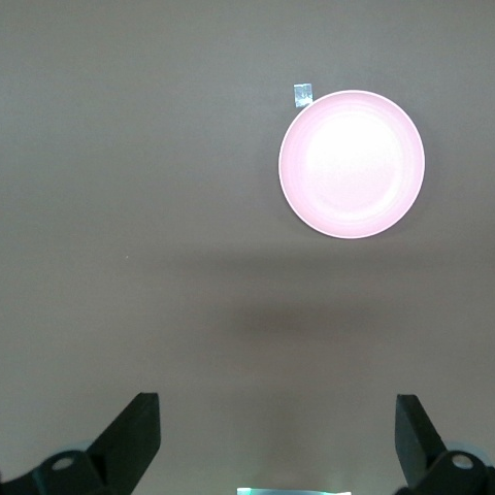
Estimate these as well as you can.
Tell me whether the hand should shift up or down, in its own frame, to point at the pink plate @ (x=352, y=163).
up

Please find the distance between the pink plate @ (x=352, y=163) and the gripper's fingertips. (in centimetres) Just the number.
44.3

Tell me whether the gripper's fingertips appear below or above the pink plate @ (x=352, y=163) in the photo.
below

